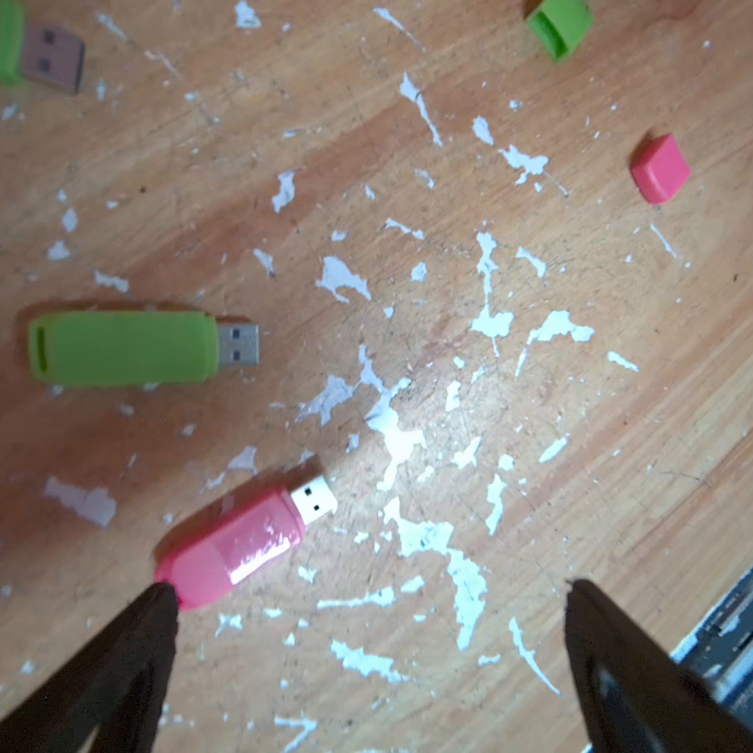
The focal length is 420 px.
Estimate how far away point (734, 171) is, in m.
0.19
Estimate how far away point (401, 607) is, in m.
0.16
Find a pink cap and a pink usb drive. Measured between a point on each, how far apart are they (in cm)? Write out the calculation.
Pink cap: at (659, 170), depth ≈ 16.3 cm
Pink usb drive: at (249, 537), depth ≈ 12.7 cm
Offset in the image plane ≈ 19.0 cm
Depth offset = 16.3 - 12.7 = 3.6 cm
Distance = sqrt(offset in the image plane^2 + depth offset^2) = sqrt(19.0^2 + 3.6^2) = 19.3 cm
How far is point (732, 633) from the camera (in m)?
0.24
